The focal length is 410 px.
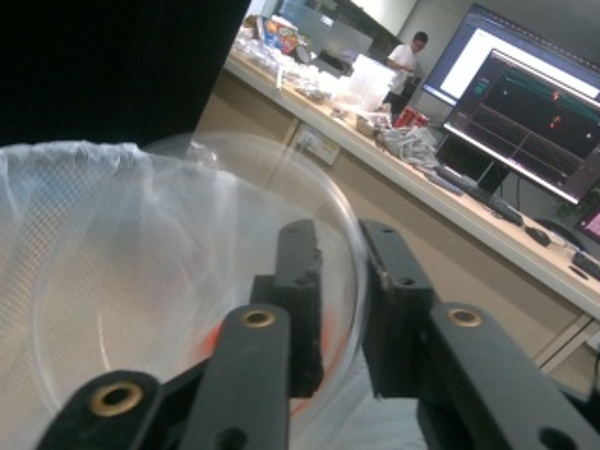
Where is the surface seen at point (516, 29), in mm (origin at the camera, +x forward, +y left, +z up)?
(3501, -1869, 1692)

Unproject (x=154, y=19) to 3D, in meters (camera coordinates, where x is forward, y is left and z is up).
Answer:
(0.865, 0.311, 0.439)

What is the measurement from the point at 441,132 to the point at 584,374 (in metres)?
0.977

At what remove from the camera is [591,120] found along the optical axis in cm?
143.4

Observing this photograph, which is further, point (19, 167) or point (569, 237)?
point (569, 237)

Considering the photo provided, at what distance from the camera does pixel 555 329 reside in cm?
128.3

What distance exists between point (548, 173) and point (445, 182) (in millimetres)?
419

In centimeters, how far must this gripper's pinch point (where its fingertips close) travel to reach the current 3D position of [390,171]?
132.0

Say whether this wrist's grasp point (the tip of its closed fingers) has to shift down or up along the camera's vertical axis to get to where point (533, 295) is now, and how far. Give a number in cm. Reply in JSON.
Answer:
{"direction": "down", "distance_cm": 21.7}

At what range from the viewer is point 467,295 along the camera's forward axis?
139.4 centimetres

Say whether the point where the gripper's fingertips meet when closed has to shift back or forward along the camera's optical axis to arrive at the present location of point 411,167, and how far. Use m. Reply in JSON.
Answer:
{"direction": "forward", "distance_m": 1.300}

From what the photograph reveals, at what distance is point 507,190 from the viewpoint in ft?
5.692

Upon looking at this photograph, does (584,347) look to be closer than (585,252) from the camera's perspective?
Yes

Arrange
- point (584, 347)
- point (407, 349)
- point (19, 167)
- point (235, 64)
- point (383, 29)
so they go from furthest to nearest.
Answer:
1. point (383, 29)
2. point (235, 64)
3. point (584, 347)
4. point (19, 167)
5. point (407, 349)

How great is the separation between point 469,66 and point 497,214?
2827mm

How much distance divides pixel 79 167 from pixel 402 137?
1372 millimetres

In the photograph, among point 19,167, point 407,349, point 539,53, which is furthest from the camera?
point 539,53

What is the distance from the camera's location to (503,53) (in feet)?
4.992

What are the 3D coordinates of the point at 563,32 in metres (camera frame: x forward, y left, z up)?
(3.483, -2.262, 1.651)

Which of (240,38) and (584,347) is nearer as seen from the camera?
(584,347)

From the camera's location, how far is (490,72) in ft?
5.057

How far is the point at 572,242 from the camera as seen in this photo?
1581 mm

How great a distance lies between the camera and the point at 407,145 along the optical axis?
1.445 meters

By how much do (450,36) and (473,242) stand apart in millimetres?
3210

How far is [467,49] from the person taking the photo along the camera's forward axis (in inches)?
146.59

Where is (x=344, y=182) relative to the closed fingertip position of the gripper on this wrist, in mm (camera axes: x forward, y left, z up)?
(1407, -156, 163)

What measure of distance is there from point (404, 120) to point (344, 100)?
10.22 inches
